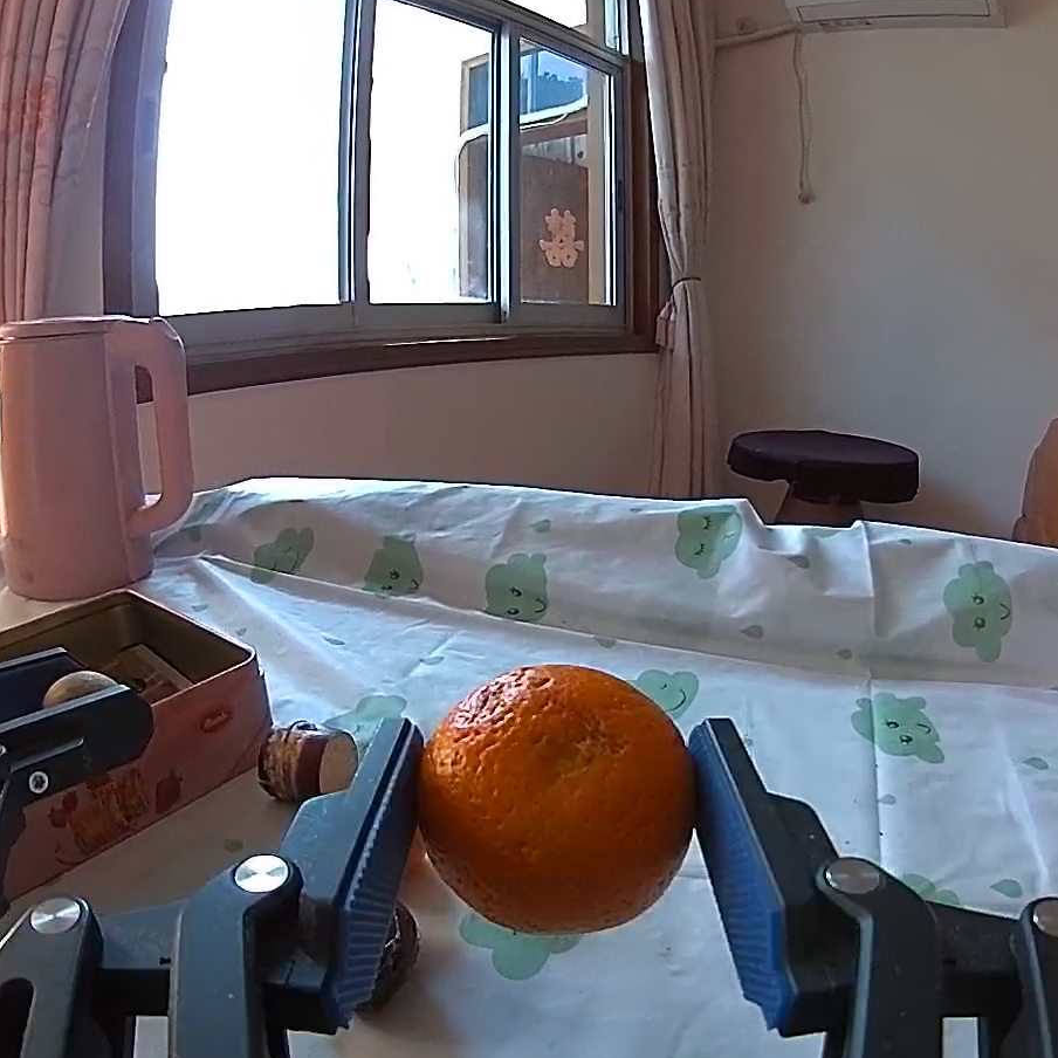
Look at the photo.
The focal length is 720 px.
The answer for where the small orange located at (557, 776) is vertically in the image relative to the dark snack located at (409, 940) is up.
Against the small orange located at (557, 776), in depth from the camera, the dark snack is farther.
